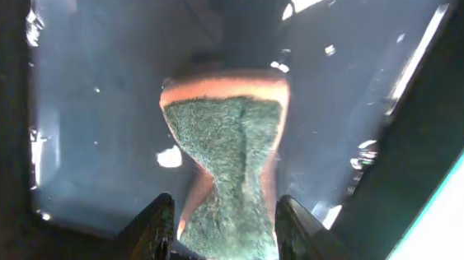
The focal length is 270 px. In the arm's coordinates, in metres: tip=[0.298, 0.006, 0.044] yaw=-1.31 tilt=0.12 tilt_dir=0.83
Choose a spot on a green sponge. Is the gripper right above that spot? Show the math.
Green sponge: pixel (223, 128)
Going straight down, the gripper lands at: (226, 178)
Gap right in the image ≈ -0.001 m
Gap up in the image ≈ 0.023 m
Image right, in the arm's axes = (cos(yaw), sin(yaw)) = (cos(-1.31), sin(-1.31)) = (0.258, -0.966)
Image up, in the arm's axes = (-sin(yaw), cos(yaw)) = (0.966, 0.258)
Move = gap right × image right + gap up × image up = -0.001 × (0.258, -0.966) + 0.023 × (0.966, 0.258) = (0.022, 0.007) m
Goal = tip + move = (0.298, 0.006) + (0.022, 0.007) = (0.320, 0.013) m
Length of the move = √(0.022² + 0.007²) = 0.023 m
Lined up (within 0.02 m)? 0.023 ≥ 0.02, so no
